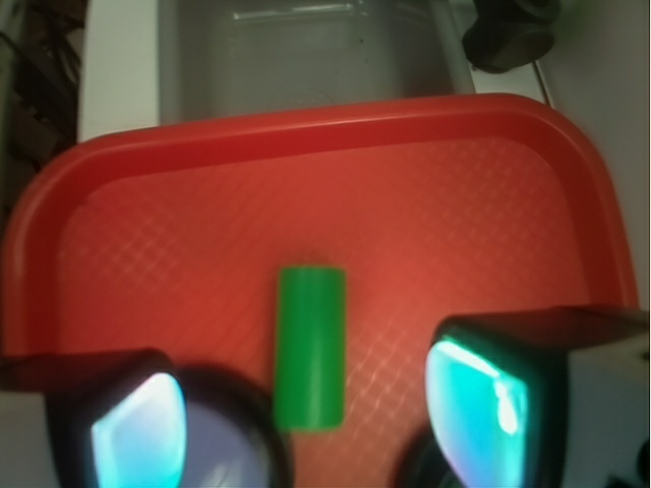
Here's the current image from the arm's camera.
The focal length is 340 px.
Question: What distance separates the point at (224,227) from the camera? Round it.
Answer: roughly 16 centimeters

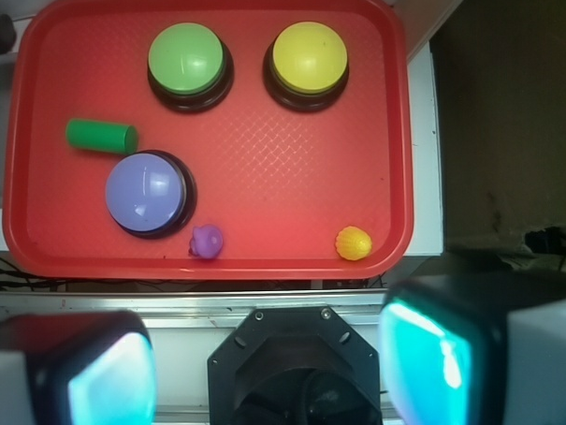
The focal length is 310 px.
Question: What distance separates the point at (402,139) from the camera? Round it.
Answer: roughly 30 centimeters

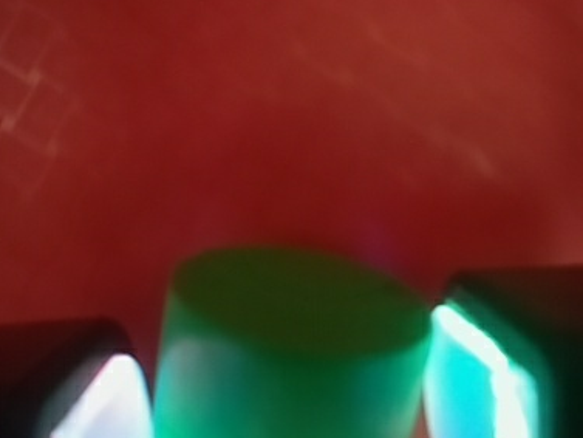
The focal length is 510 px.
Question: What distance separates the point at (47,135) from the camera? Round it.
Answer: roughly 9 centimeters

